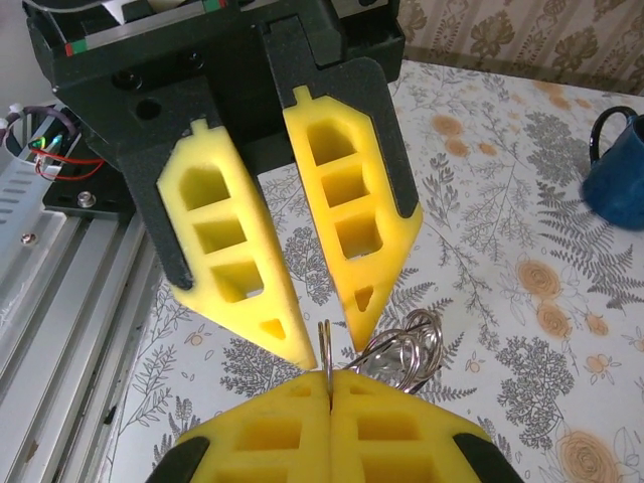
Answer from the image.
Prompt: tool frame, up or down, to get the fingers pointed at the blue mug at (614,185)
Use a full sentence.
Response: In gripper coordinates, the vertical direction toward the blue mug at (614,185) is down.

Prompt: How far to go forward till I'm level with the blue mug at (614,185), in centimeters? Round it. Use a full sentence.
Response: In the pointing direction, the distance still to close between the jaws and the blue mug at (614,185) is 30 cm.

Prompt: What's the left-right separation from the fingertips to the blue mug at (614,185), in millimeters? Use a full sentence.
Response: The lateral offset of the blue mug at (614,185) from the gripper fingertips is 287 mm to the right.

